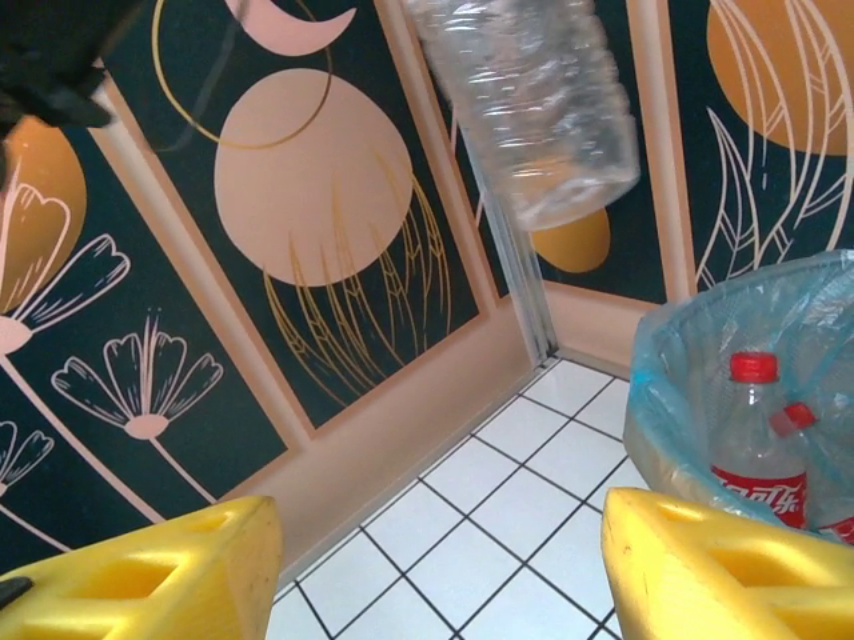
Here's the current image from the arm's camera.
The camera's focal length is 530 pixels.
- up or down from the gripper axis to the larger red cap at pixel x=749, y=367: down
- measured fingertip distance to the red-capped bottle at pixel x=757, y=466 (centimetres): 37.8
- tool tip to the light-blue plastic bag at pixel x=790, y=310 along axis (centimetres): 27.7
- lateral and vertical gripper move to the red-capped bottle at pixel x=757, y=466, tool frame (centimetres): 23.7 right, 18.8 down
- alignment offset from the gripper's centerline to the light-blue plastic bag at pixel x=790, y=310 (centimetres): 26.1 right, 8.6 down
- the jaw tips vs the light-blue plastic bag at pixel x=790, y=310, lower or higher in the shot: lower
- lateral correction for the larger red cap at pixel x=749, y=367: right
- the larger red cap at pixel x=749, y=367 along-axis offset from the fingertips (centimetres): 25.8
